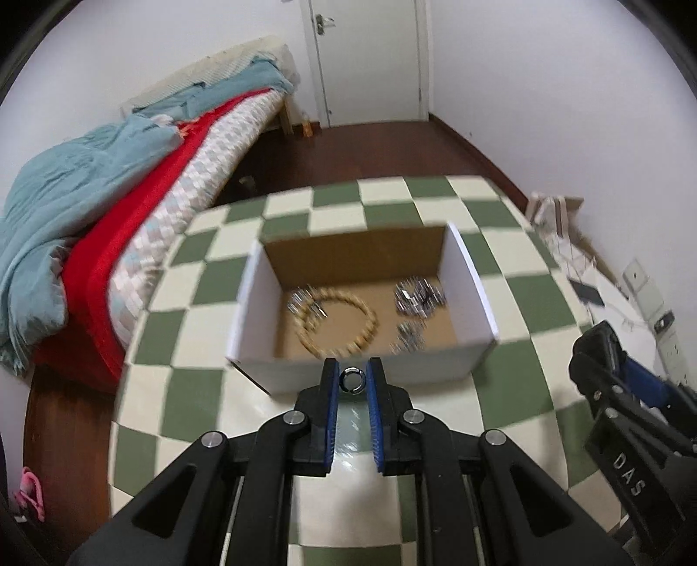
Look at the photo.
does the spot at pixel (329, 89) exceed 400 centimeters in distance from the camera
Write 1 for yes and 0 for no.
0
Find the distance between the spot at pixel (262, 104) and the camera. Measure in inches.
41 inches.
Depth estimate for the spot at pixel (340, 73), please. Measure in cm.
151 centimeters.
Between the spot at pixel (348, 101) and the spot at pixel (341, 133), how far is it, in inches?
13 inches.
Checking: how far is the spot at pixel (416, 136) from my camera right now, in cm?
162 centimeters.
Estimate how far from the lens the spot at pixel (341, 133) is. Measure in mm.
1746 millimeters.
